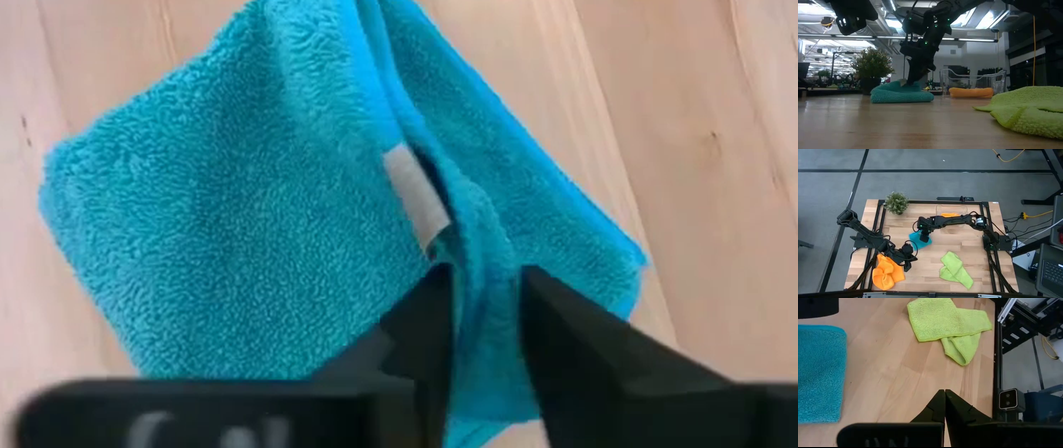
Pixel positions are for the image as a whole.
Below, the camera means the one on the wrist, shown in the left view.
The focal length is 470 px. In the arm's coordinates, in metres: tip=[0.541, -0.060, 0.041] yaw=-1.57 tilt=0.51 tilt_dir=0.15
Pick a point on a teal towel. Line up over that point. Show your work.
Teal towel: at (236, 215)
Going straight down, the gripper lands at: (490, 295)
Error right in the image ~ -0.070 m
Error up in the image ~ 0.021 m
Image right, in the arm's axes = (cos(yaw), sin(yaw)) = (cos(-1.57), sin(-1.57)) = (0.001, -1.000)
Image up, in the arm's axes = (-sin(yaw), cos(yaw)) = (1.000, 0.001)
Move = error right * image right + error up * image up = -0.070 * (0.001, -1.000) + 0.021 * (1.000, 0.001) = (0.021, 0.070) m
New position = tip + move = (0.541, -0.060) + (0.021, 0.070) = (0.562, 0.010) m
Length of the move = sqrt(0.021**2 + 0.070**2) = 0.073 m
Lined up already (within 0.02 m)? 0.073 >= 0.02, so no
